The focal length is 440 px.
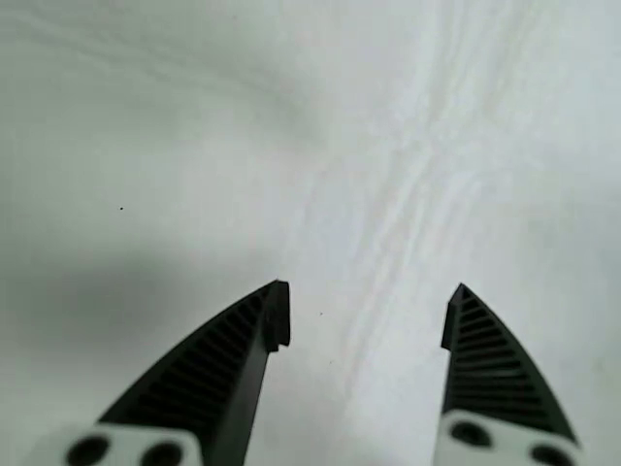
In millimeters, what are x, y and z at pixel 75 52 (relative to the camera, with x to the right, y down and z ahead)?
(-84, -65, 158)

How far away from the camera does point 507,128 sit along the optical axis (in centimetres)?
16.6

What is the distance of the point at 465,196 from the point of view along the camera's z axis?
0.18 m

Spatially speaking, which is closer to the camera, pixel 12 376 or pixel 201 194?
pixel 201 194

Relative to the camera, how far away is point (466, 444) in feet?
0.24

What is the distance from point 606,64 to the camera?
15.7 cm

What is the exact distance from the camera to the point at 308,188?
0.577 ft

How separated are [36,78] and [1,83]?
14mm

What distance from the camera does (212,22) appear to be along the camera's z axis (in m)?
0.15

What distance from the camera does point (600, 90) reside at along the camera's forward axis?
160mm

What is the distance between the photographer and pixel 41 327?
0.664 ft

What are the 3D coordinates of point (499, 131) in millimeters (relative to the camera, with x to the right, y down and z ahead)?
(72, -39, 167)

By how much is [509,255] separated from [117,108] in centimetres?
16.8

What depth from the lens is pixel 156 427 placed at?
7.9 cm

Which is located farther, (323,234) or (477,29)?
(323,234)

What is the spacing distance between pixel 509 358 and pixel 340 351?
0.390 ft

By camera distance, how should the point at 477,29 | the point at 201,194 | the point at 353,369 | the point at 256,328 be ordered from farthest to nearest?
1. the point at 353,369
2. the point at 201,194
3. the point at 477,29
4. the point at 256,328

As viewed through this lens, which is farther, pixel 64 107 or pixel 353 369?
pixel 353 369

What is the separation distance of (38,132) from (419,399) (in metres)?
0.20

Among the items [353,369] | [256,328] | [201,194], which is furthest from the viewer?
[353,369]

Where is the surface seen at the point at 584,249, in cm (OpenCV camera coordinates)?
(11.5, 0.6, 18.4)

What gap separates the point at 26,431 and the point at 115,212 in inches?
5.41

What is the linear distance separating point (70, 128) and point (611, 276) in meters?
0.23
